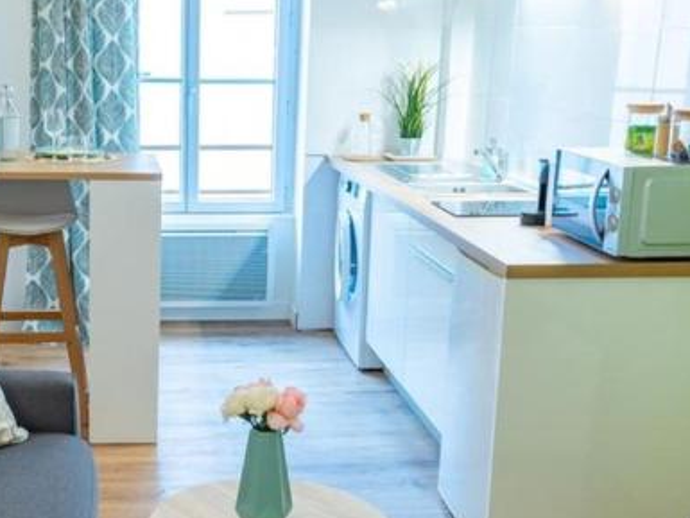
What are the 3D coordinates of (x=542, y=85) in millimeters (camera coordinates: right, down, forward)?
(735, -660, 4715)

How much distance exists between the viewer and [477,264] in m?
3.51

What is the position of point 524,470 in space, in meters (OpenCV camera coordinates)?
(0.49, 0.60, 3.36)

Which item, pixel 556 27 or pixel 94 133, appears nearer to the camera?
pixel 556 27

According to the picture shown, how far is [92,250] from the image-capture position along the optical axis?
4006 millimetres

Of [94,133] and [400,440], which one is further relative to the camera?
[94,133]

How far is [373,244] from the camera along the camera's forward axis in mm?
5039

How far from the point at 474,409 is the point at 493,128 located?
205cm

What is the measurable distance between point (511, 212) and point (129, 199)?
52.5 inches

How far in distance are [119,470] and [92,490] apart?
1.38 meters

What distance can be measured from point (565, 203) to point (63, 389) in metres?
1.66

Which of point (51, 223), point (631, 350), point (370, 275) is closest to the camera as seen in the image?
point (631, 350)

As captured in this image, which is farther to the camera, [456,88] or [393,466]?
[456,88]

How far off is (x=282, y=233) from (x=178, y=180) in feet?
1.99

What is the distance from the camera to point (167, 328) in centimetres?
588

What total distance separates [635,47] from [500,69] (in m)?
1.34

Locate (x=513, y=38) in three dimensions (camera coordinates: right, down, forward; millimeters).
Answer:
(672, -903, 5063)

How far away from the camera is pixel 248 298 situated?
6051mm

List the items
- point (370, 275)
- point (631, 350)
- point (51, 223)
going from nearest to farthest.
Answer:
point (631, 350) < point (51, 223) < point (370, 275)

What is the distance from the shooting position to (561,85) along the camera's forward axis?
178 inches

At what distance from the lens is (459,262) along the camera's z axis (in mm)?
3673

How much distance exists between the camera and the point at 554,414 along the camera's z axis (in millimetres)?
3339

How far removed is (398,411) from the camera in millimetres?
4758
